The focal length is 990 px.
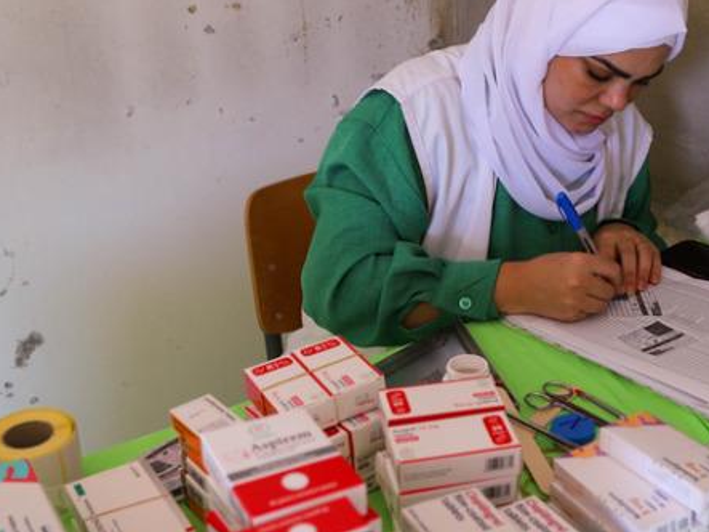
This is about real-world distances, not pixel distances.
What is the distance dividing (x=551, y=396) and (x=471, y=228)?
0.43 meters

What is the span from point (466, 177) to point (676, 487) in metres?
0.76

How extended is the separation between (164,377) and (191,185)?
468 millimetres

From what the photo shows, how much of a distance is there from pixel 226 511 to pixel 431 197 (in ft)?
2.67

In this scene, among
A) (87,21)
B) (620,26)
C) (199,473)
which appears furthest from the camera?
(87,21)

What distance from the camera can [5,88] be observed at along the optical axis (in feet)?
6.30

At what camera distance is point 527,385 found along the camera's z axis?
1.21m

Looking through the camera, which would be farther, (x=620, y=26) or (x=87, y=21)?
(x=87, y=21)

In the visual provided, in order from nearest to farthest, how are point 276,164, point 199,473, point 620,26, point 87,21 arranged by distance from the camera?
point 199,473, point 620,26, point 87,21, point 276,164

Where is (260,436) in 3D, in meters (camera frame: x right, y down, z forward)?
(-0.08, 0.14, 0.82)

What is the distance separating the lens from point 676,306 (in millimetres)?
1379

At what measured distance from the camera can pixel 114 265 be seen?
86.2 inches

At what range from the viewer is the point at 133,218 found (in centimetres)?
218

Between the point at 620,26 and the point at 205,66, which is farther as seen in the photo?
the point at 205,66

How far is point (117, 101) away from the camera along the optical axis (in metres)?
2.05

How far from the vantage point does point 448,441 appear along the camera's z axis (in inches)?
36.0

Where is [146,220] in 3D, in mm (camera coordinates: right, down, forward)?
(-454, -101, 2197)

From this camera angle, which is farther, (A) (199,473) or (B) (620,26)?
(B) (620,26)

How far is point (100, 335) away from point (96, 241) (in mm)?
219

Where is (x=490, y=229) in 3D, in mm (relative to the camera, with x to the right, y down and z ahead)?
(217, -58, 1561)

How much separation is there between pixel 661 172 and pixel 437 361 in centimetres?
98

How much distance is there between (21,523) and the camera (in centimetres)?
83

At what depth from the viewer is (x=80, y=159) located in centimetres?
206
